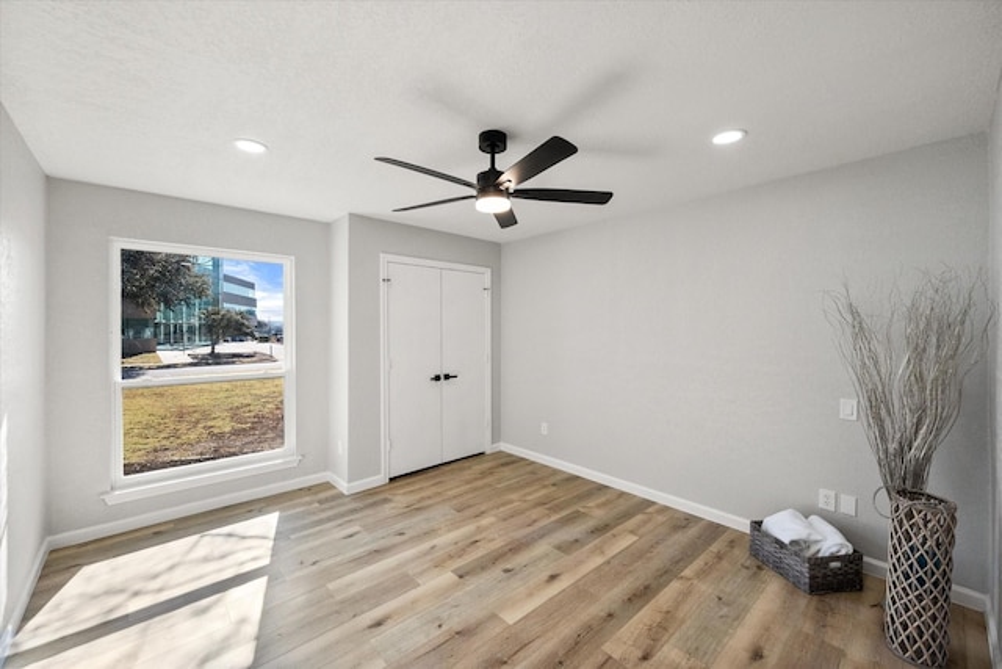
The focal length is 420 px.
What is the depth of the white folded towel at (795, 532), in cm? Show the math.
Edges: (769, 515), (818, 549)
Real size ≈ 35.3 cm
Size in pixels = √((818 - 769)² + (549 - 515)²) = 60 px
Depth = focal length · real size / size in pixels = 420 · 35.3 / 60 = 247.1 cm
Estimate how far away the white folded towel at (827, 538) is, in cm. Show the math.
Edges: (816, 514), (828, 556)
Real size ≈ 24.5 cm
Size in pixels = √((828 - 816)² + (556 - 514)²) = 44 px
Depth = focal length · real size / size in pixels = 420 · 24.5 / 44 = 233.9 cm
